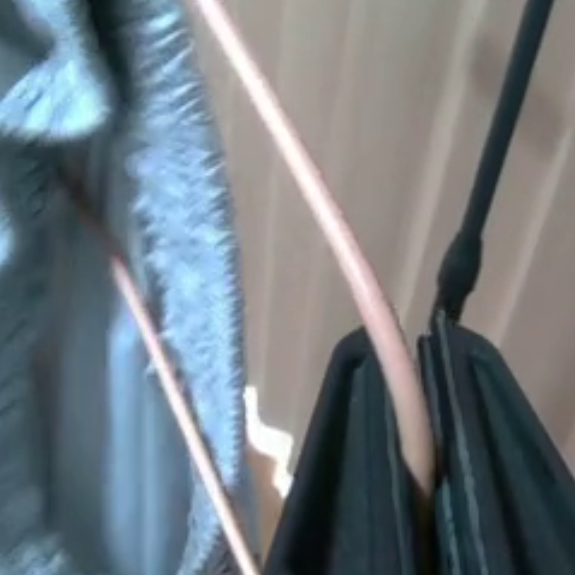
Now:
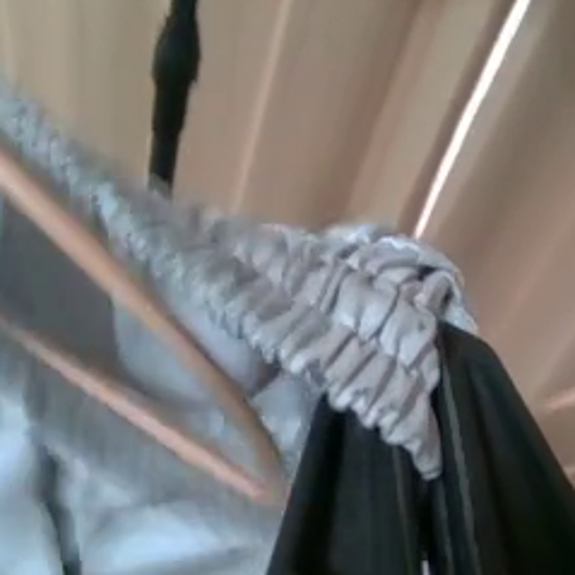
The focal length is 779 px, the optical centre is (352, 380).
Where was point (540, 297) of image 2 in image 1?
out of view
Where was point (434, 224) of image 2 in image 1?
out of view
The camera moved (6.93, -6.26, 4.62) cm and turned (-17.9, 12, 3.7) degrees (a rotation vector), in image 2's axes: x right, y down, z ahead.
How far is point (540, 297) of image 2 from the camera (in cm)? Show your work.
Match in image 1: out of view, so can't triangulate
Depth ≈ 70.8 cm
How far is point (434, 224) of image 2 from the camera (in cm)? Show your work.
Match in image 1: out of view, so can't triangulate
Depth ≈ 72.5 cm
